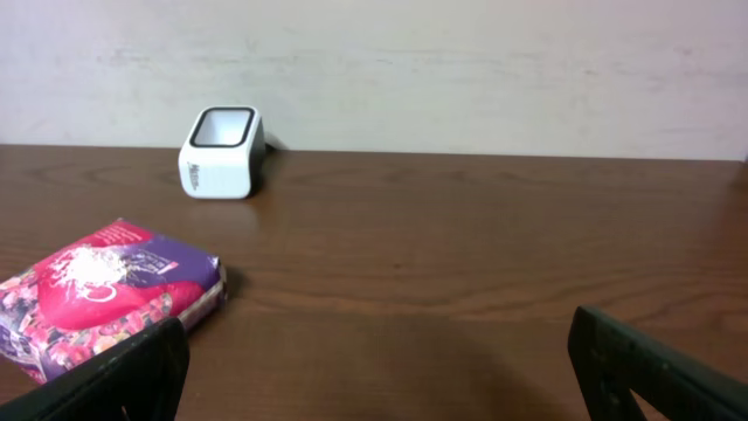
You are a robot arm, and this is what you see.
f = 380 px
Q1. To reach the pink-purple package from the image centre, should the gripper move away from or towards the image's right edge?
A1. away from

Q2. To keep a napkin apart from the pink-purple package, which side of the photo, left or right, should it be placed on?
A2. right

